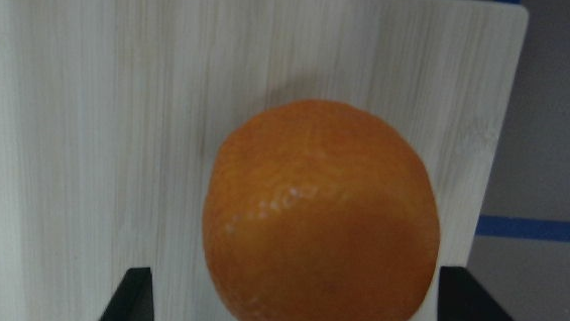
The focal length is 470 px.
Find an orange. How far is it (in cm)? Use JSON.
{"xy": [322, 228], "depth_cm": 12.0}
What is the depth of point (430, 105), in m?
0.175
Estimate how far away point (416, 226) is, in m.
0.125
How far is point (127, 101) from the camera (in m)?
0.177
